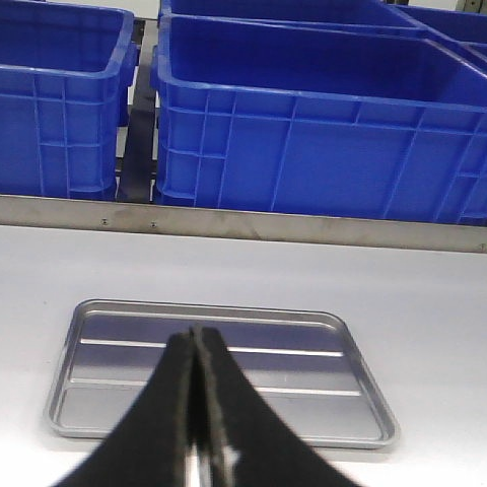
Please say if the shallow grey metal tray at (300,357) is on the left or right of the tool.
Right.
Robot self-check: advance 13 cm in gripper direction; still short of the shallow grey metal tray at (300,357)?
Yes.
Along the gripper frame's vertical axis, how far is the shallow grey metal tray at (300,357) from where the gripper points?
Down: 16.9 cm.
